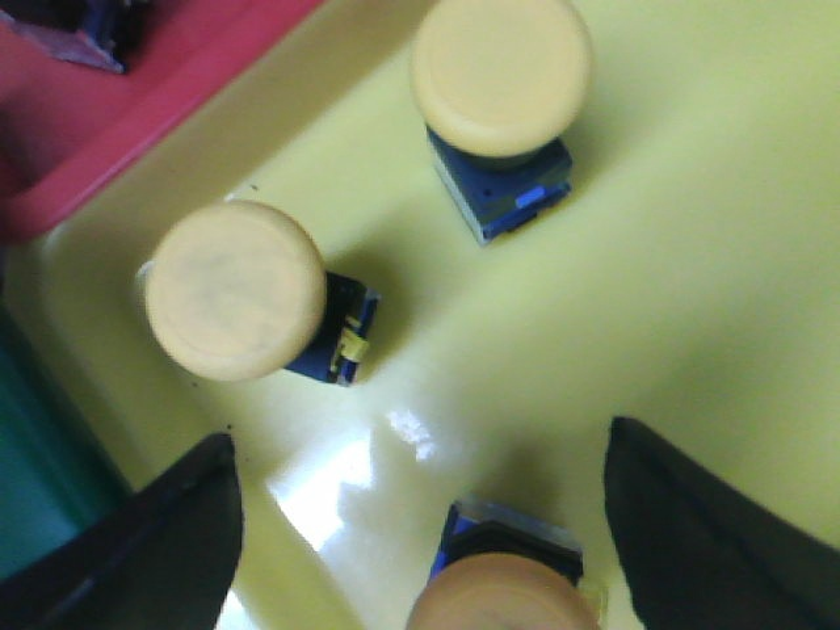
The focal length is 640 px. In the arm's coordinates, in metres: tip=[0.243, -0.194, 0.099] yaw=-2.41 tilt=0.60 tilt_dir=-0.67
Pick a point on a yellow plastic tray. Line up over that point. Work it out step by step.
Yellow plastic tray: pixel (672, 298)
Spot straight below the gripper: (464, 467)
Error right in the image: about 0.065 m
Error up in the image: about 0.049 m
Image right, in the arm's axes = (cos(yaw), sin(yaw)) = (cos(-2.41), sin(-2.41)) = (-0.744, -0.668)
Image up, in the arm's axes = (-sin(yaw), cos(yaw)) = (0.668, -0.744)
Move = error right * image right + error up * image up = 0.065 * (-0.744, -0.668) + 0.049 * (0.668, -0.744) = (-0.016, -0.080) m
Goal = tip + move = (0.243, -0.194) + (-0.016, -0.080) = (0.227, -0.274) m
Distance to move = sqrt((-0.016)^2 + (-0.080)^2) = 0.082 m
Lined up before moving (within 0.02 m)? 0.082 >= 0.02, so no
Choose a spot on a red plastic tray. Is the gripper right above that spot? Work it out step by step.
Red plastic tray: pixel (76, 124)
Spot straight below the gripper: (464, 467)
Error right in the image: about -0.130 m
Error up in the image: about 0.120 m
Image right, in the arm's axes = (cos(yaw), sin(yaw)) = (cos(-2.41), sin(-2.41)) = (-0.744, -0.668)
Image up, in the arm's axes = (-sin(yaw), cos(yaw)) = (0.668, -0.744)
Move = error right * image right + error up * image up = -0.130 * (-0.744, -0.668) + 0.120 * (0.668, -0.744) = (0.177, -0.002) m
Goal = tip + move = (0.243, -0.194) + (0.177, -0.002) = (0.420, -0.196) m
Distance to move = sqrt(0.177^2 + (-0.002)^2) = 0.177 m
Lined up (within 0.02 m)? 0.177 >= 0.02, so no
